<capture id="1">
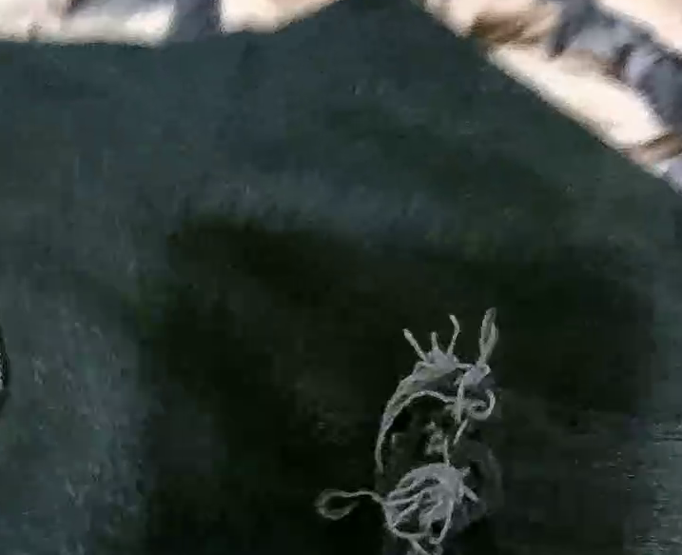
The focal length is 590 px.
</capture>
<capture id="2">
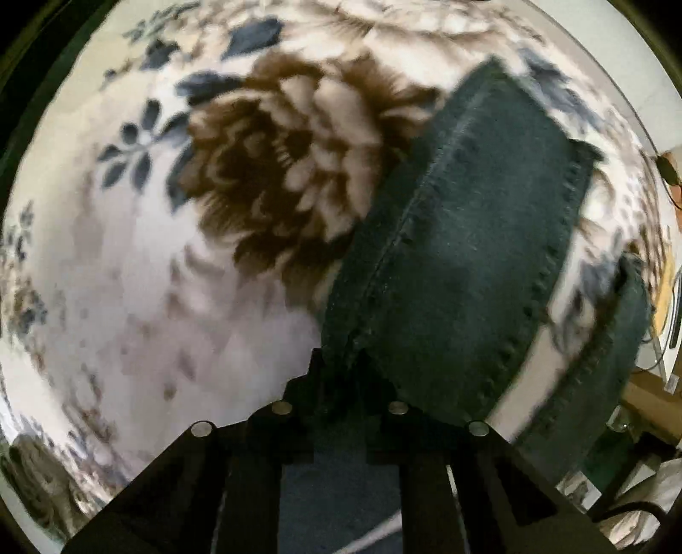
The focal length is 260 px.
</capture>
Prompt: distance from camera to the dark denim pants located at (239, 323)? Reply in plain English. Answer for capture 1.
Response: The depth at the dark denim pants located at (239, 323) is 12 cm.

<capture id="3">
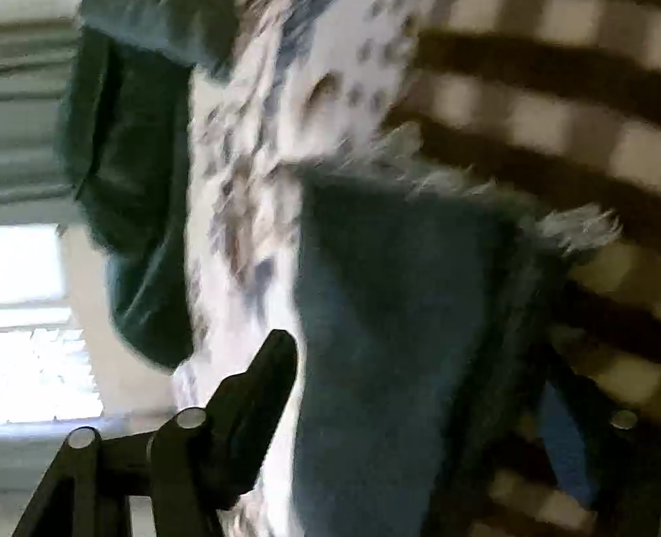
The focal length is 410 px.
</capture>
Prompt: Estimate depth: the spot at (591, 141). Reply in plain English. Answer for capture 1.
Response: The depth of the spot at (591, 141) is 14 cm.

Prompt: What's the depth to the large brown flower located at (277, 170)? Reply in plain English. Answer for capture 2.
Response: The large brown flower located at (277, 170) is at a depth of 14 cm.

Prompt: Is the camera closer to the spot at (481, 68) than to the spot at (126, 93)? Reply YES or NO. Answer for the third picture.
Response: YES

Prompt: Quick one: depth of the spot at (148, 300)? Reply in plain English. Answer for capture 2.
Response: The depth at the spot at (148, 300) is 14 cm.

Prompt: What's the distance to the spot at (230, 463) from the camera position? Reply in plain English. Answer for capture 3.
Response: Relative to the camera, the spot at (230, 463) sits at a depth of 7 cm.

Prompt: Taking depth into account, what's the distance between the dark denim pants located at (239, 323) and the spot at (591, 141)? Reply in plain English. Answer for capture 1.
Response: The segment joining the dark denim pants located at (239, 323) and the spot at (591, 141) has a length of 10 cm.

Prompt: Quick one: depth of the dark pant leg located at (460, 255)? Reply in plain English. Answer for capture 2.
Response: The z-distance from the camera to the dark pant leg located at (460, 255) is 12 cm.

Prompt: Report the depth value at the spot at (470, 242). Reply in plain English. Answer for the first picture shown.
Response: The spot at (470, 242) sits 13 cm from the camera.

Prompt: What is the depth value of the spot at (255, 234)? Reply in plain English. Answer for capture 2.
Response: In camera coordinates, the spot at (255, 234) has a depth of 14 cm.

